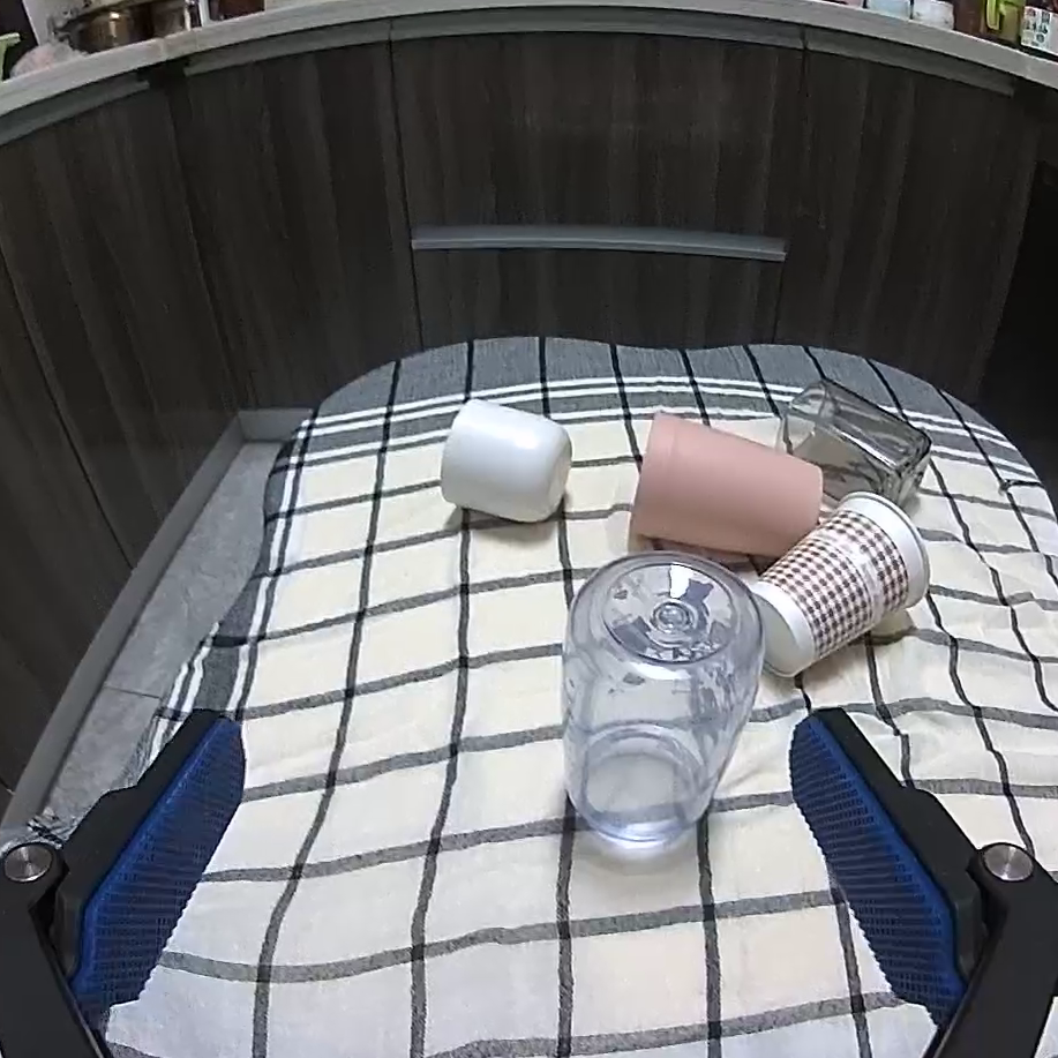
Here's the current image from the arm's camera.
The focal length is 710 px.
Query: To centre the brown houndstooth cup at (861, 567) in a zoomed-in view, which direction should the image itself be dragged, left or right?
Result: left
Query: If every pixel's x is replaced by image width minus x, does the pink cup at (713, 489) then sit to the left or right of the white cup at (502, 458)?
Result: left
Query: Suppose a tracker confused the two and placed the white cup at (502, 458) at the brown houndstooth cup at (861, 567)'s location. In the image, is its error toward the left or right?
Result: right
